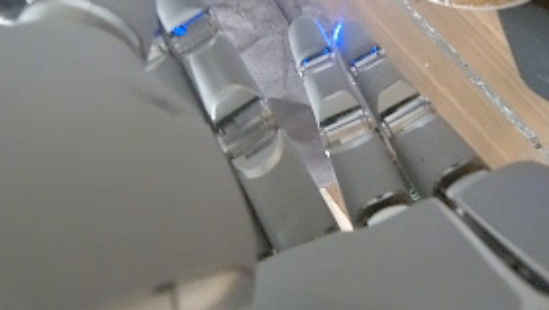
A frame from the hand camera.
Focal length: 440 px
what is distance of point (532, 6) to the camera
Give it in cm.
14.1 cm.
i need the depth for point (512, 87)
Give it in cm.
22.9 cm.
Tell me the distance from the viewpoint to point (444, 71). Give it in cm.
31.6 cm.
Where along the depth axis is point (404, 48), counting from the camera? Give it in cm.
35.7 cm.
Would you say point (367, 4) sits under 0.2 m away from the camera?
No.
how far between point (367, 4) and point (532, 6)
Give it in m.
0.217 m.
